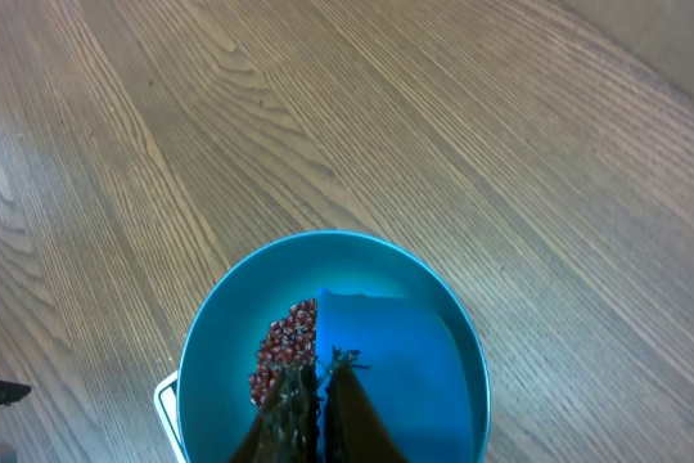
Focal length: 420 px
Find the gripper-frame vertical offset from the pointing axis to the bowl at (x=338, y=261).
down 5.8 cm
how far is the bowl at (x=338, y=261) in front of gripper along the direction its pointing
16.3 cm
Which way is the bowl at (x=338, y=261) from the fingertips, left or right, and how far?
right 0.6 cm
